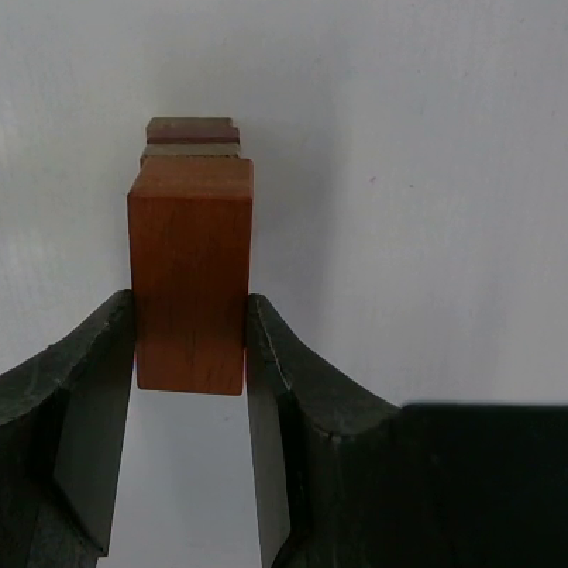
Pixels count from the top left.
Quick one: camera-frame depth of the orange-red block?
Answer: 0.143 meters
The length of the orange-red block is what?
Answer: 0.067 meters
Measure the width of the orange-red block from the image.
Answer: 0.030 meters
